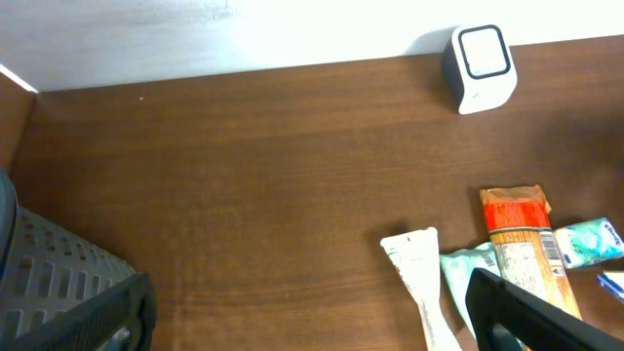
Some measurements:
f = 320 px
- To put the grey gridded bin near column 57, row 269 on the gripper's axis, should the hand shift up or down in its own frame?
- Shift down.
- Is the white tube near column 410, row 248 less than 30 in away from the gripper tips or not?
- Yes
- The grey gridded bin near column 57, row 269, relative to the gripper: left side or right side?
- The grey gridded bin near column 57, row 269? left.
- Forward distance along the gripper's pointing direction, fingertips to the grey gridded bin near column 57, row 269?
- Estimated 5.5 in.
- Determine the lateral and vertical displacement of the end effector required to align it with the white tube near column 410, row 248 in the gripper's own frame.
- Shift 5.3 in to the right and 8.2 in down.
